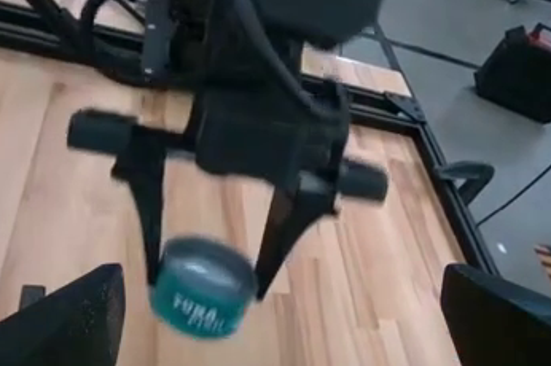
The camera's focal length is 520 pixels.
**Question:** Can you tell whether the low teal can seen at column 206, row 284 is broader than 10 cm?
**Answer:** No.

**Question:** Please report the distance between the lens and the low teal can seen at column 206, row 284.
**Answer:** Roughly 30.0 cm.

